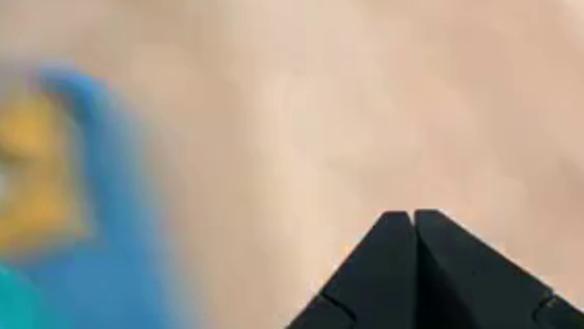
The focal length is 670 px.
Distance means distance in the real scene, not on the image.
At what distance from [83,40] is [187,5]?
3.31 inches

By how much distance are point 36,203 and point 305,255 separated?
0.546 ft

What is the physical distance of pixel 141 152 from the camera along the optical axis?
1.467 ft

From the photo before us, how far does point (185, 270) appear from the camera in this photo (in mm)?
390

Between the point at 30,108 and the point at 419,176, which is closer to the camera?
the point at 419,176

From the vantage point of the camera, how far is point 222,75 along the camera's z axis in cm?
48.3

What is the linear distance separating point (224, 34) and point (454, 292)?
452mm

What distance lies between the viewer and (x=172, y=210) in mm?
417

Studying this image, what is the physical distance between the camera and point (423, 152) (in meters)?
0.417

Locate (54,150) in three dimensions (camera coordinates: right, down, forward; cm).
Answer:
(-14.9, -1.0, 43.4)

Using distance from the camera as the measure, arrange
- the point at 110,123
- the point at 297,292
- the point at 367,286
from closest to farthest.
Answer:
the point at 367,286
the point at 297,292
the point at 110,123

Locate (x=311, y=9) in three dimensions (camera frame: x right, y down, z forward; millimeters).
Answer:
(16, -121, 512)

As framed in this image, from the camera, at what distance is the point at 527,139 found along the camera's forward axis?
41.3 cm

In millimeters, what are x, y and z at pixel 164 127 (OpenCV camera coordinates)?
(-85, -26, 459)

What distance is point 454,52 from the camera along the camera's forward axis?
46.6 cm

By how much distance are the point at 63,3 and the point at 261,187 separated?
0.264m

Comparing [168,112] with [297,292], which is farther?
[168,112]

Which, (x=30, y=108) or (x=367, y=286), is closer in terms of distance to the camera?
(x=367, y=286)

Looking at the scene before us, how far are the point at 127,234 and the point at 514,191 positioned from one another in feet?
0.761

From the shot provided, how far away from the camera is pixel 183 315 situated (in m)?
0.372

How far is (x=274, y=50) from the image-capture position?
0.491 metres

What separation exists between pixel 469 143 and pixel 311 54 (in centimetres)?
13.6

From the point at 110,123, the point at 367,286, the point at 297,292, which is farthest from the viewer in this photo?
the point at 110,123
